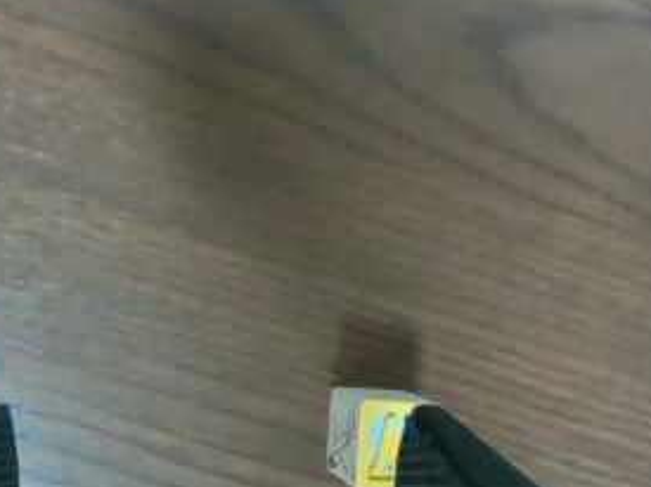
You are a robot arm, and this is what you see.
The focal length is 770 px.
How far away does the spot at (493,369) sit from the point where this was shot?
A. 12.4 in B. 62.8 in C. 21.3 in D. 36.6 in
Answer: A. 12.4 in
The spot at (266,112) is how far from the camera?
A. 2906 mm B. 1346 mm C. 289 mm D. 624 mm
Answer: C. 289 mm
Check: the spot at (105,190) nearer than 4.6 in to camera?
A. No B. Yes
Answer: A. No
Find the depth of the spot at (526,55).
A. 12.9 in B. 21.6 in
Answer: A. 12.9 in
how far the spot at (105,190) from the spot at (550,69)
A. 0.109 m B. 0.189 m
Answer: B. 0.189 m
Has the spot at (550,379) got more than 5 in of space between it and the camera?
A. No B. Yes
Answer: B. Yes
